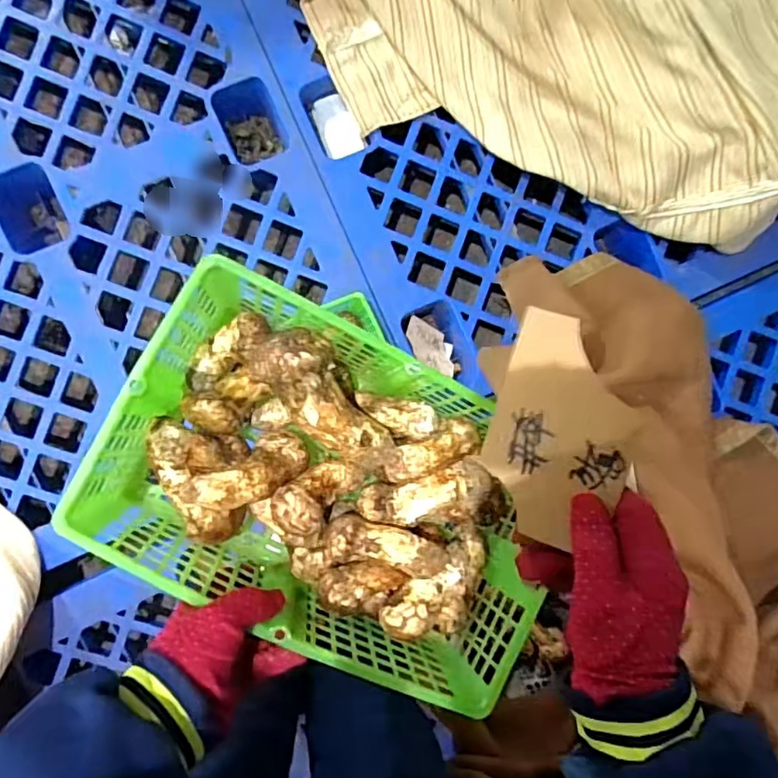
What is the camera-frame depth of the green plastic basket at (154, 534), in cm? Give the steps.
Edge pixels: (119, 390), (539, 612)
True span parallel to the image plane: about 37.4 cm
Apparent span = sqrt((539 - 119)^2 + (612 - 390)^2) = 475 px
Focal length: about 560 px
Distance from the camera = focal length * true span / apparent span = 560 * 37.4 / 475 = 44.1 cm
